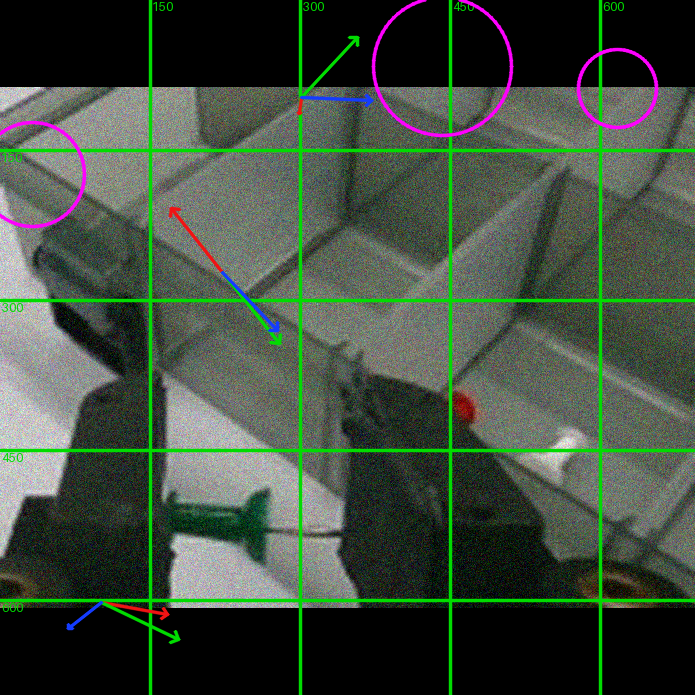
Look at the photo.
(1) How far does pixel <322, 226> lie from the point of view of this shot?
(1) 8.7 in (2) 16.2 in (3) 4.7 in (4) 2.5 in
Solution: 1
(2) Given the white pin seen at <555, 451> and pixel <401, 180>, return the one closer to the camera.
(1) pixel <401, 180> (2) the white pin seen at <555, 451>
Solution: 2
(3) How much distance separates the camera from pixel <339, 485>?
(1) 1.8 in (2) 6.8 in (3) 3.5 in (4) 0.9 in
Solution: 2
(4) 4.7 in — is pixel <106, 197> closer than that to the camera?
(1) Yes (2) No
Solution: 2
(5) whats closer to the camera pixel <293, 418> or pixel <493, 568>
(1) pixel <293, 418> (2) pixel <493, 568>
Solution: 2
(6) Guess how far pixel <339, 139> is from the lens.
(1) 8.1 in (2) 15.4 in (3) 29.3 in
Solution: 1
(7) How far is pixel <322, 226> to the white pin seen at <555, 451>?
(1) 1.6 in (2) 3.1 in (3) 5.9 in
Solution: 2
